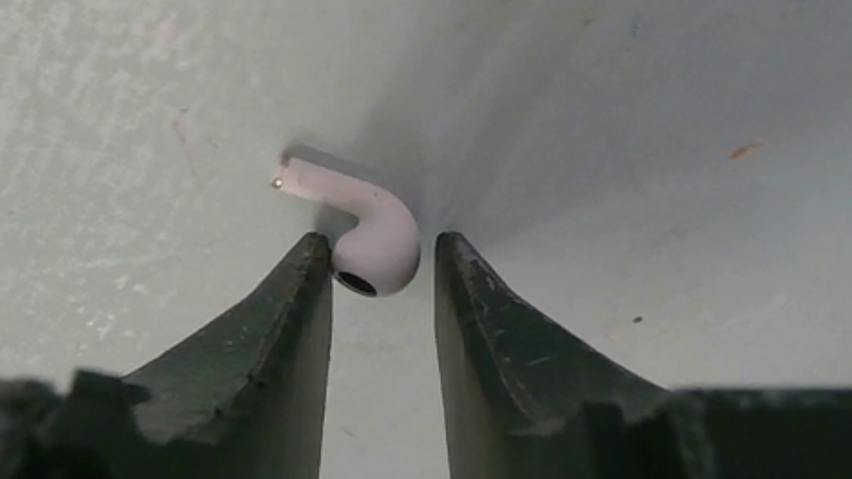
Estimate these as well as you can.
1. how far to the loose bud seen at (x=361, y=225) from the fingertips
[meters] Leave out the unit.
0.007
